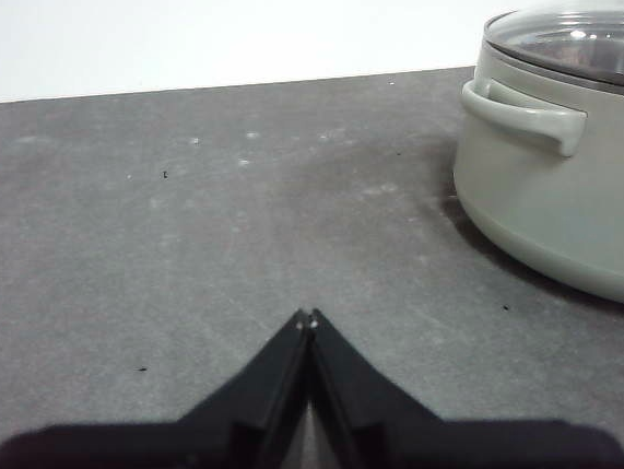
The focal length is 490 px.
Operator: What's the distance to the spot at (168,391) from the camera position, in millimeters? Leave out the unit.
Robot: 260
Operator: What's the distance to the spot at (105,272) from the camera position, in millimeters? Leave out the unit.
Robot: 345
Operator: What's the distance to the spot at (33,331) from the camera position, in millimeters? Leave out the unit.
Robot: 298
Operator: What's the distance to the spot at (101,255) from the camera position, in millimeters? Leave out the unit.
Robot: 363
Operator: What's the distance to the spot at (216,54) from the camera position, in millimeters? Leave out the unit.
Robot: 696
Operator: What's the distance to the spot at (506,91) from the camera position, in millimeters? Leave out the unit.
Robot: 294
